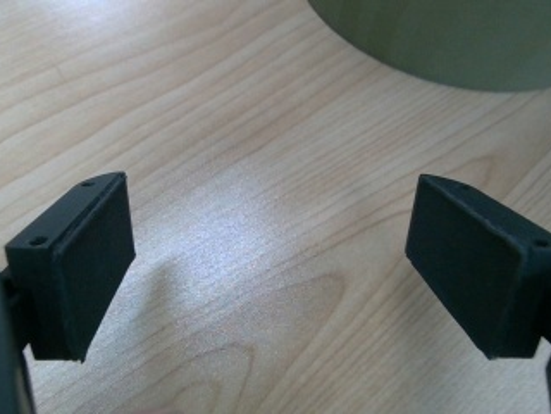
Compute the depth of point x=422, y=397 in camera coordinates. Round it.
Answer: 11 cm from the camera.
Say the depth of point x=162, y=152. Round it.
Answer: 14 cm, roughly.
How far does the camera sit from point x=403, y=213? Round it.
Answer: Looks like 14 cm.
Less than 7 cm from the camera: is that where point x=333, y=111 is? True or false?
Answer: False
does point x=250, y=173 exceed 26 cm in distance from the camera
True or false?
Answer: False
